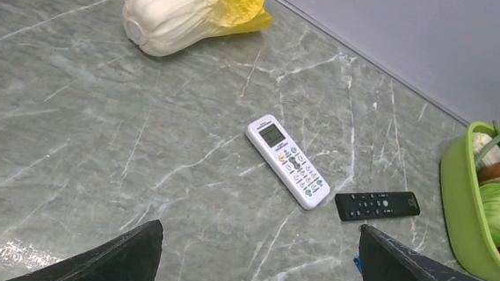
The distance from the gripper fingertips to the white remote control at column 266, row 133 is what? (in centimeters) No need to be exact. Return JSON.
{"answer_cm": 30}
